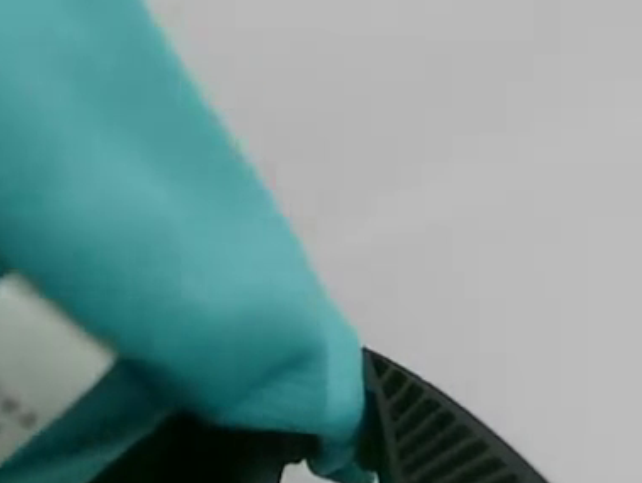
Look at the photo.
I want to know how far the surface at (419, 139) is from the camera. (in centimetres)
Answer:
59.2 centimetres
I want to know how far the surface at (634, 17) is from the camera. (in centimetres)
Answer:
55.5 centimetres
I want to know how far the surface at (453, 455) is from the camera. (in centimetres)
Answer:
10.0 centimetres
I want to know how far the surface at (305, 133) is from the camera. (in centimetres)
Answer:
62.0 centimetres
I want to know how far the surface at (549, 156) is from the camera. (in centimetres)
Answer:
55.8 centimetres
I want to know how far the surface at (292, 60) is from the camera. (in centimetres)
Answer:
63.1 centimetres
